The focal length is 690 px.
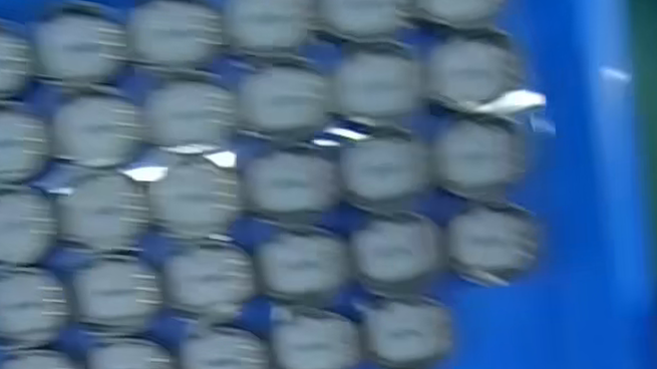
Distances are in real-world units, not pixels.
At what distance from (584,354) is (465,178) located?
64 millimetres

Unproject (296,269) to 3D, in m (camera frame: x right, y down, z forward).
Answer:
(-0.011, 0.027, 0.216)

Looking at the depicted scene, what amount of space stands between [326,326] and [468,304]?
0.149 ft

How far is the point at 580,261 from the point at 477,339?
3.9cm

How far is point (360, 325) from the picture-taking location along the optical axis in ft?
0.72

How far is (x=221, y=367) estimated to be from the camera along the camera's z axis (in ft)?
0.70

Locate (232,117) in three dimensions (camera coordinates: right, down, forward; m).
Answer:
(-0.031, -0.021, 0.215)

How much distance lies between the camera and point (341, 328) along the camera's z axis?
21.8 centimetres

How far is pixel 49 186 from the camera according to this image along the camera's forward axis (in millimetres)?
208

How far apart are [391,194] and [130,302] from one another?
3.53 inches

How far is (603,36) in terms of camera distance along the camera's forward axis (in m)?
0.21

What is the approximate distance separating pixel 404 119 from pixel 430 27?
0.03 meters

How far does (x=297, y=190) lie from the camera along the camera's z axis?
0.22 metres

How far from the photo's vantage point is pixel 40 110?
0.680 feet

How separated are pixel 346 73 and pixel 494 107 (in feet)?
0.15

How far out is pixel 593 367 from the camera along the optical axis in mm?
216

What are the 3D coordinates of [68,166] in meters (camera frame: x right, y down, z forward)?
(-0.083, -0.006, 0.210)

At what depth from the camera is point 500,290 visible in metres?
0.22
